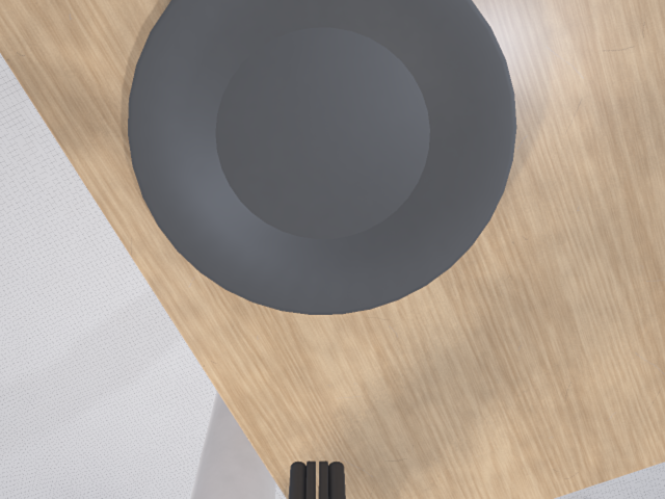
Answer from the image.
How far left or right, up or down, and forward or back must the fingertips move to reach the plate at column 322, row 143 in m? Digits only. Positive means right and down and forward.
(0.002, -0.002, 0.294)
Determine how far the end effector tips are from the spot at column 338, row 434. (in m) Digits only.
0.384
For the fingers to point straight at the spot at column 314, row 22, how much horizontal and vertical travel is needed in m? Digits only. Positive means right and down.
(-0.003, -0.076)
